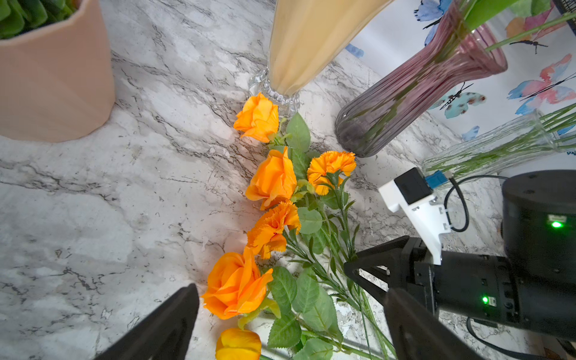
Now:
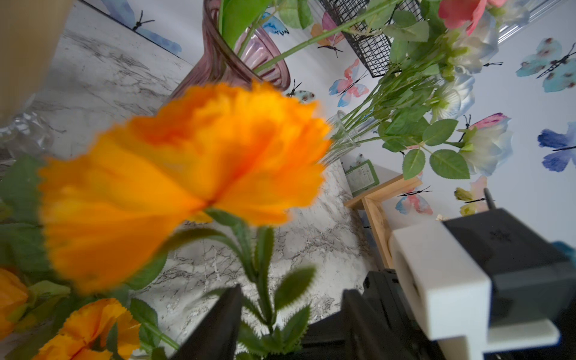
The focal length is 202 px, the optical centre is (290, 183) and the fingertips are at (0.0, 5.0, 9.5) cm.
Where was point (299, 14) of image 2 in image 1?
[533, 2]
